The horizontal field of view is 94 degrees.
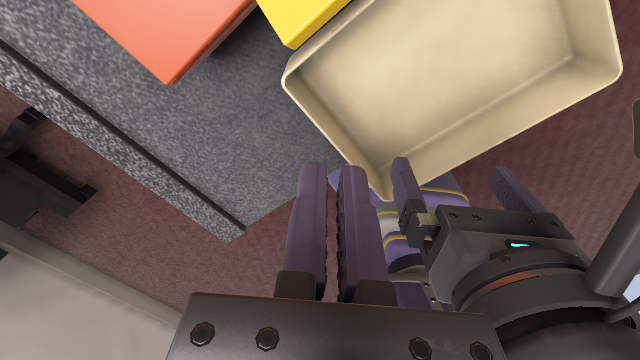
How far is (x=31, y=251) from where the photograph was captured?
1488 mm

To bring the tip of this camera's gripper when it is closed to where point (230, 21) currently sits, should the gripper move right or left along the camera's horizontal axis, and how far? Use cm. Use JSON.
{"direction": "left", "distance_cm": 6.5}

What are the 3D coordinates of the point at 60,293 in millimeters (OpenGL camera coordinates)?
(-1312, -574, -1519)

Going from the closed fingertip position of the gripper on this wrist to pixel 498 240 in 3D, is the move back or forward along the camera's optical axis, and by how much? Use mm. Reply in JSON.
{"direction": "forward", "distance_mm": 20}

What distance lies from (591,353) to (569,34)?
284 millimetres

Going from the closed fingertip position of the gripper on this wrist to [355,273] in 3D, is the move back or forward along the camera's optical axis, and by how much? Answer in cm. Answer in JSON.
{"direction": "back", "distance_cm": 4.4}

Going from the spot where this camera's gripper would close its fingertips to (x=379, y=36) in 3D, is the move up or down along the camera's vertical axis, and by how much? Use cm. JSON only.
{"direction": "up", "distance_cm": 13.1}

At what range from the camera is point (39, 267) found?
4.937 ft

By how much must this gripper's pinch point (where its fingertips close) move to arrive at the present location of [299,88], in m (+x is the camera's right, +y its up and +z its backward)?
(-0.024, 0.083, -0.146)

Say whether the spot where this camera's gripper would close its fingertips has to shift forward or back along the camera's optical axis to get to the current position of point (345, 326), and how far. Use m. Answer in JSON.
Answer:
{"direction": "back", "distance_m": 0.066}

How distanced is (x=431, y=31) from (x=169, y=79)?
0.226 meters

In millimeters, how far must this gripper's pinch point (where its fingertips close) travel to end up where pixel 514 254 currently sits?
88

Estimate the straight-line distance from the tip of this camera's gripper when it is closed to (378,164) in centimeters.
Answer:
23.9

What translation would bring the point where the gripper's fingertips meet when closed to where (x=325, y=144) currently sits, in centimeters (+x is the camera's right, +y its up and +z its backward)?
(0.1, 4.0, -21.8)

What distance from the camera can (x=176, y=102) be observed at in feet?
1.055

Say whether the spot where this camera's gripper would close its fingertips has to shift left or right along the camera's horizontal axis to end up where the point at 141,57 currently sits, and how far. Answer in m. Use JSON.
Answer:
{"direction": "left", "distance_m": 0.129}

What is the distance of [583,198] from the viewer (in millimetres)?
1302

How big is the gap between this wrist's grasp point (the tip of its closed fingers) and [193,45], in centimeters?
14.8

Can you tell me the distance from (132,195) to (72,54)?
4.026 ft

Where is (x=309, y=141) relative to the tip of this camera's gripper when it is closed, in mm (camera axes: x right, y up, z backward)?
(-17, 44, -216)
